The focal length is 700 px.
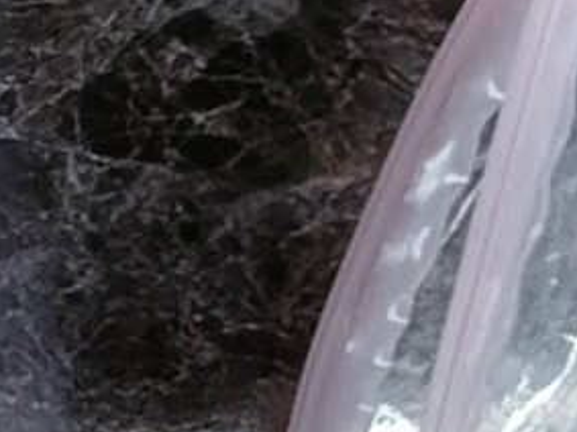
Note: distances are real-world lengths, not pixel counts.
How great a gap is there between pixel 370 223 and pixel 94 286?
48 millimetres

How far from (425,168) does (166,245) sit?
1.79 inches

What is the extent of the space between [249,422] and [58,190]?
0.052 meters

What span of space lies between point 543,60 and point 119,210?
0.077 metres

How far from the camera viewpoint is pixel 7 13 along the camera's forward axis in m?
0.104

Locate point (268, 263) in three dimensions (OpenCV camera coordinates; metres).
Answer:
(-0.003, 0.008, 0.118)

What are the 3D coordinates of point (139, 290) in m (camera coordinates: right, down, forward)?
(-0.025, 0.013, 0.116)

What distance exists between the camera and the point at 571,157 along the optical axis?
120 millimetres

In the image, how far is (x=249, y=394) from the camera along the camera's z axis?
4.80 inches

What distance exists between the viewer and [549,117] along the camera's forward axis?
11.8cm

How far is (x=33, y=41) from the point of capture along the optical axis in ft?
0.347

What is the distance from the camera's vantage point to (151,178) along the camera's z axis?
11.2 cm

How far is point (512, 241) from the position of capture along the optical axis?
0.122 meters

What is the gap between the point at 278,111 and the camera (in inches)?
4.43

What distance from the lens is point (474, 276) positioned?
0.399ft

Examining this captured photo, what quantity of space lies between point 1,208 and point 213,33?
45 millimetres

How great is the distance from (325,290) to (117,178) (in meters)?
0.040

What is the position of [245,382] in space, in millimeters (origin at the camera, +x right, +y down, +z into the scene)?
(-8, 29, 121)
